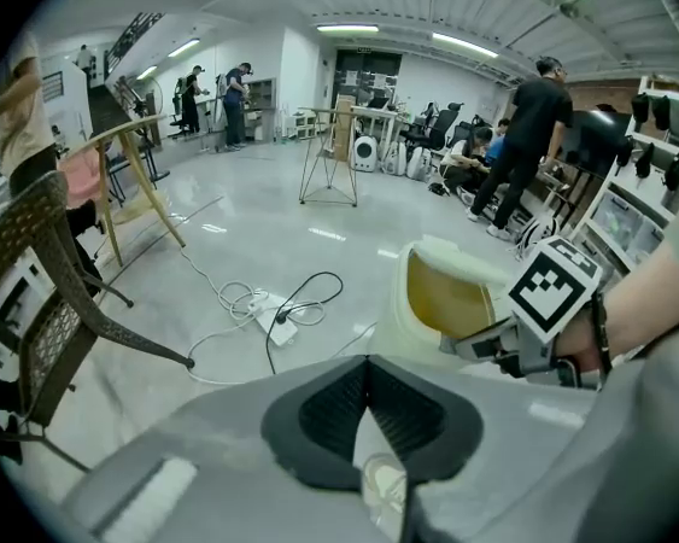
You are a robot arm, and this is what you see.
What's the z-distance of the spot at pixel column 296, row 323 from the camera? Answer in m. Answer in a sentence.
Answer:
The estimated depth of the spot at pixel column 296, row 323 from the camera is 0.67 m.
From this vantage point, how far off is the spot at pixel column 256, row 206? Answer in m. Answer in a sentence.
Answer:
The z-distance from the camera to the spot at pixel column 256, row 206 is 1.27 m.
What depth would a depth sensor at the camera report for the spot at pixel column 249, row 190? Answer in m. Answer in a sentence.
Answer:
The depth of the spot at pixel column 249, row 190 is 1.49 m.
